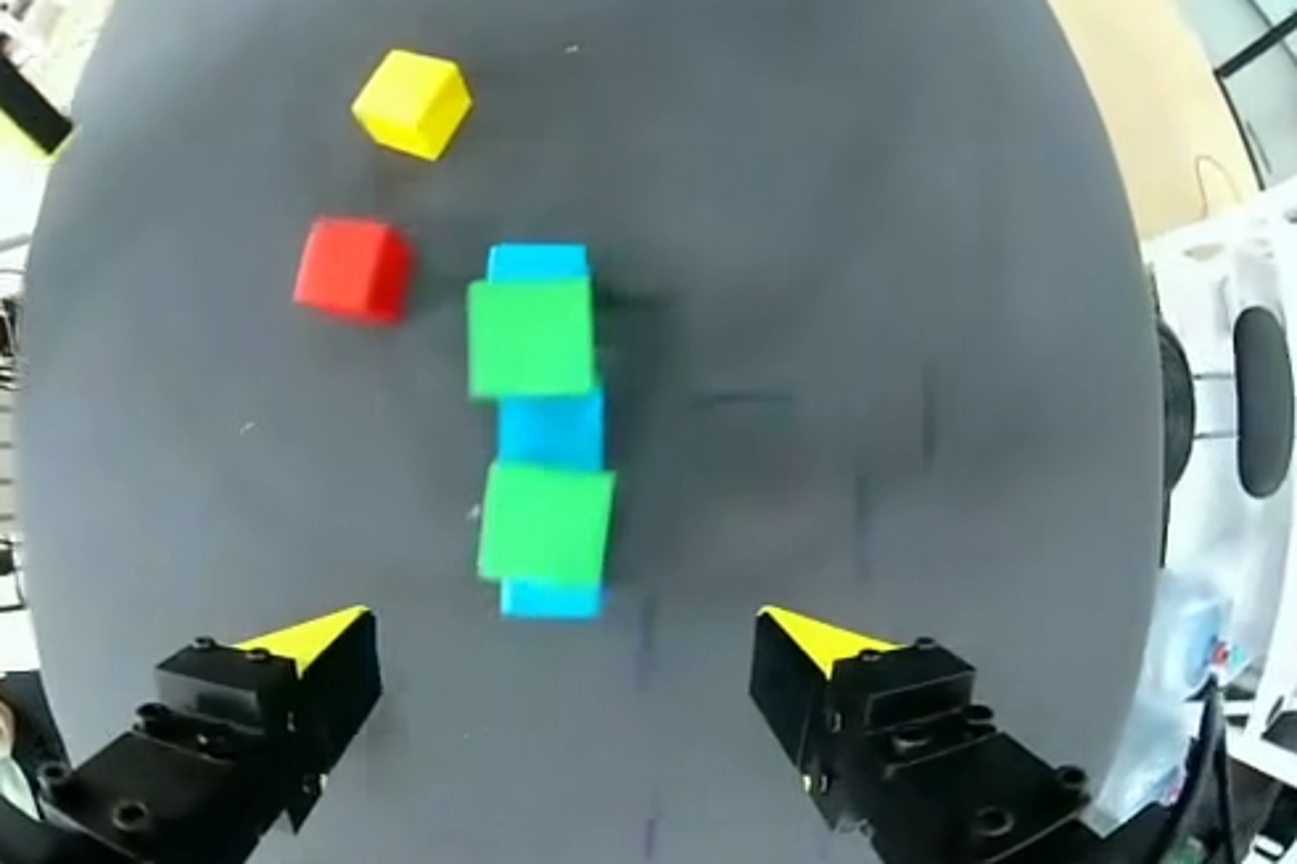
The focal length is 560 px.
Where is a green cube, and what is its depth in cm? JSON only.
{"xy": [542, 516], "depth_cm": 13.6}
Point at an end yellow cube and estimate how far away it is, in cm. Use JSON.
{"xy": [413, 107], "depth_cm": 17.1}
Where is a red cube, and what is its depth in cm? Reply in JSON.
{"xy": [352, 273], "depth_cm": 17.0}
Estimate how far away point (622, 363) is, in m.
0.19
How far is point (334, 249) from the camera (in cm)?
17.1
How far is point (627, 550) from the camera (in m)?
0.19
